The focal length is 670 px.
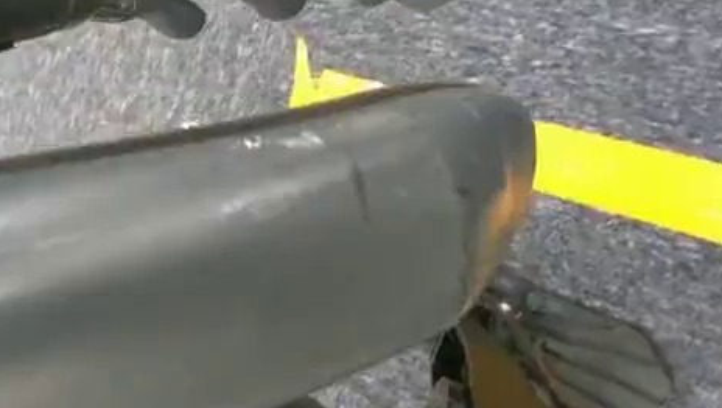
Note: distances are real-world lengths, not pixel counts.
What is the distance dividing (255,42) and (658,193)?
0.410 m

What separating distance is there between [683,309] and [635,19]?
0.225m

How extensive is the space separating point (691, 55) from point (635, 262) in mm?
164

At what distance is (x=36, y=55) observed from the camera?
852 mm

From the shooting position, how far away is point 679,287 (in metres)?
0.540

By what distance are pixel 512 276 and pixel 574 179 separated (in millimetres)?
96

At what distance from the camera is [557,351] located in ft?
1.856

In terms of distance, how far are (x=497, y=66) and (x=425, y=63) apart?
0.066 m

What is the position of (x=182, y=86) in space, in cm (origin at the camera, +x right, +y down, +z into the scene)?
(-20.6, -13.5, 74.5)

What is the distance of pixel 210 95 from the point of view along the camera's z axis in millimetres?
727

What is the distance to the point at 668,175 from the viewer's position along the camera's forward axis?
21.21 inches

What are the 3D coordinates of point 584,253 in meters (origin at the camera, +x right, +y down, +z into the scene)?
(0.178, 0.038, 0.567)

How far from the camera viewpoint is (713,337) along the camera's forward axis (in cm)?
53.3

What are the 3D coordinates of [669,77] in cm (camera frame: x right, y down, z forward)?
(23.5, -9.8, 53.4)

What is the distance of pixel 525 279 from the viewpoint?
589mm

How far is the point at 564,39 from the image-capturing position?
1.855ft

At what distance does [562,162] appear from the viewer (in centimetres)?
57.2
